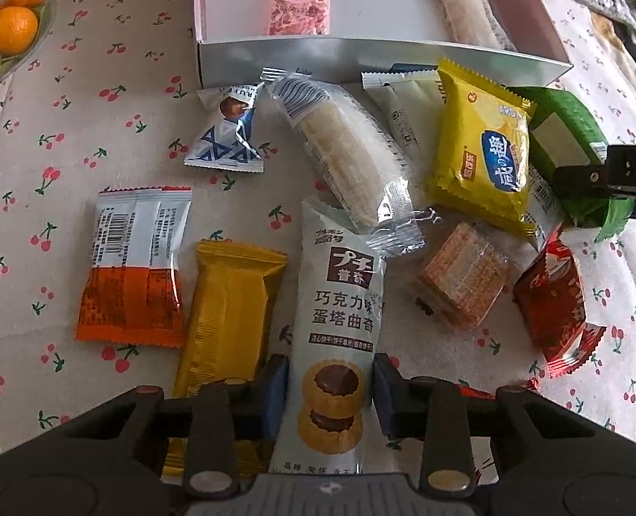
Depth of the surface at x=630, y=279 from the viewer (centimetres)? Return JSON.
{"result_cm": 21.5}
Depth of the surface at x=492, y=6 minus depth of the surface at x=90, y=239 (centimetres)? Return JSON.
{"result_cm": 9.7}
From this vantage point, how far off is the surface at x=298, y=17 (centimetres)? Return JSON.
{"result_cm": 20.5}
